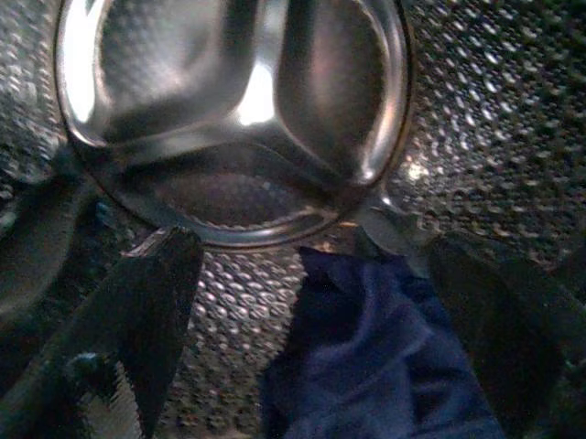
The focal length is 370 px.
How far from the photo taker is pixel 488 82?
1.283 feet

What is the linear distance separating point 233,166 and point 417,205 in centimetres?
27.2

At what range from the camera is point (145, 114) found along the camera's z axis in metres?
0.491

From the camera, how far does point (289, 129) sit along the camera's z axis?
51.6cm

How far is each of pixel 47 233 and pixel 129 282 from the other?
0.385m

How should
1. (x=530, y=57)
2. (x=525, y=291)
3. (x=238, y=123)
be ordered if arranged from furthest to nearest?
(x=238, y=123) > (x=530, y=57) > (x=525, y=291)

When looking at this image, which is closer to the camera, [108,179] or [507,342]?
[507,342]

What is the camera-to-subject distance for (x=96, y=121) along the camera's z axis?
1.582 feet

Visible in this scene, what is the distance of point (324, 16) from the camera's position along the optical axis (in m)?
0.472

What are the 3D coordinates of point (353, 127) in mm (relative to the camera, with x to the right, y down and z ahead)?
(87, -138, 552)

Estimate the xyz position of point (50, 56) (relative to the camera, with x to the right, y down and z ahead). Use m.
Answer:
(-0.292, -0.197, 0.440)

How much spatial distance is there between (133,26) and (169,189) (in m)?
0.218

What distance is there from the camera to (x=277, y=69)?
0.480 m

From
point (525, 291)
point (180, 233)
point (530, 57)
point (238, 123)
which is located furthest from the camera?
point (238, 123)

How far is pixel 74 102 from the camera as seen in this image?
469mm

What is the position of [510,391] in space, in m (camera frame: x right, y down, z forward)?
(0.040, 0.032, 0.068)

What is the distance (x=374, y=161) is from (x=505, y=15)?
26.9cm

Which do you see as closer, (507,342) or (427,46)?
(507,342)

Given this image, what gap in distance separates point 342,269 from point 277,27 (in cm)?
34.2

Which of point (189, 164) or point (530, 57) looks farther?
point (189, 164)

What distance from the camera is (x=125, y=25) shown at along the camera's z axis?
455 millimetres

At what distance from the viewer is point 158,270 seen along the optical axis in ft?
0.232

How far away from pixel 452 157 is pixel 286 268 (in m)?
0.289
